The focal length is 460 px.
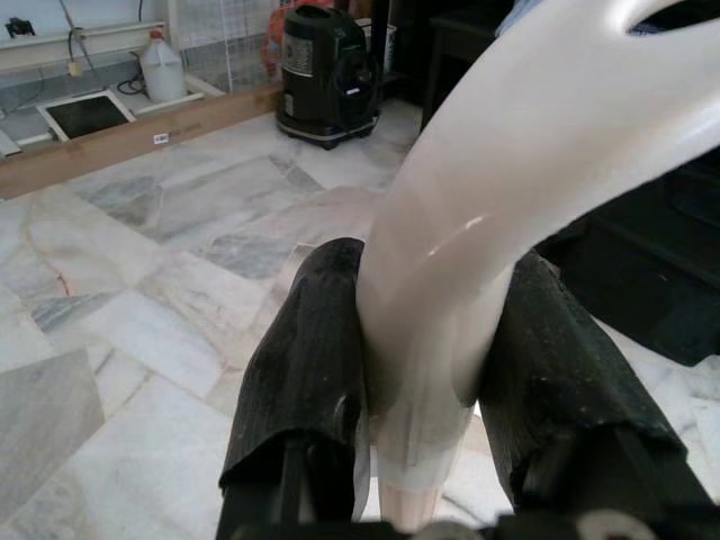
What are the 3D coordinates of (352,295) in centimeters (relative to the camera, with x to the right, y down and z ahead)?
(-0.1, 0.6, 7.6)

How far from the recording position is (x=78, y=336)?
977 millimetres

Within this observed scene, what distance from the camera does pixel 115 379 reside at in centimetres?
90.9

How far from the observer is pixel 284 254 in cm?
121.5

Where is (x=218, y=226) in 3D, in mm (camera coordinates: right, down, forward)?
(-400, -99, 1285)

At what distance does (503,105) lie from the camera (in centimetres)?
8.8

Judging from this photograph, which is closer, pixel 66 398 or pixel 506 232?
pixel 506 232

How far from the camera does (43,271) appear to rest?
3.657ft

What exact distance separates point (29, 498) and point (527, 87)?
979mm

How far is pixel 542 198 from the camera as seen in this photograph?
8.2cm

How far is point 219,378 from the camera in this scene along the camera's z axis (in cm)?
92.4

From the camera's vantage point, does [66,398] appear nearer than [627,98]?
No

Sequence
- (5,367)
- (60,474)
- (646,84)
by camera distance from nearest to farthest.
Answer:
(646,84), (60,474), (5,367)

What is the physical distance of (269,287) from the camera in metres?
1.122

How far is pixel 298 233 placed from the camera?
128.8 cm

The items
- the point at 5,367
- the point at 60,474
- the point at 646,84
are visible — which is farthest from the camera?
the point at 5,367

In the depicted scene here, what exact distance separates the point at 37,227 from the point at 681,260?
5.100 ft

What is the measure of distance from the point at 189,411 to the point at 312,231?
59.8 centimetres

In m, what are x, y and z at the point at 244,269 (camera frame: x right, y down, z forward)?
(-0.296, 0.019, 1.164)

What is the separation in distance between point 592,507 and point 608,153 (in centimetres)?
6.4

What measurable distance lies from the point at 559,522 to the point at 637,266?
107.1 centimetres

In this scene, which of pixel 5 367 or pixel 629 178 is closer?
pixel 629 178

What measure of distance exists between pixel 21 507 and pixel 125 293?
467mm
